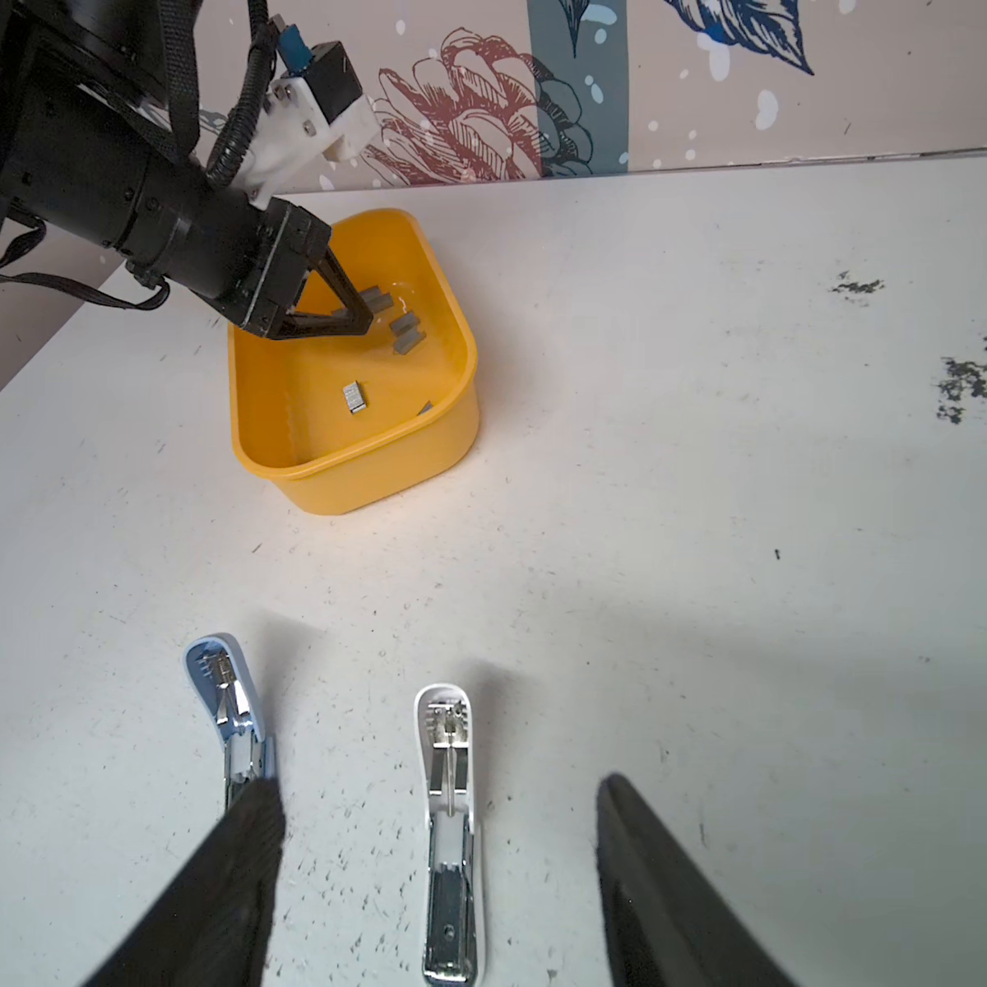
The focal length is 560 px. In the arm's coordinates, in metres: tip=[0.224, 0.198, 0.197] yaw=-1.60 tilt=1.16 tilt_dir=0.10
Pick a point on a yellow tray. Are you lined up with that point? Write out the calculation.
Yellow tray: pixel (338, 461)
Spot straight below the gripper: (559, 891)
Gap right in the picture ≈ -0.090 m
Gap up in the picture ≈ 0.188 m
Picture right, in the arm's axes = (cos(yaw), sin(yaw)) = (cos(-1.60), sin(-1.60)) = (-0.029, -1.000)
Picture up, in the arm's axes = (-sin(yaw), cos(yaw)) = (1.000, -0.029)
Move = gap right × picture right + gap up × picture up = -0.090 × (-0.029, -1.000) + 0.188 × (1.000, -0.029) = (0.191, 0.085) m
Target = tip + move = (0.224, 0.198) + (0.191, 0.085) = (0.415, 0.283) m
Distance to move = √(0.191² + 0.085²) = 0.209 m
Lined up (within 0.02 m)? 0.209 ≥ 0.02, so no
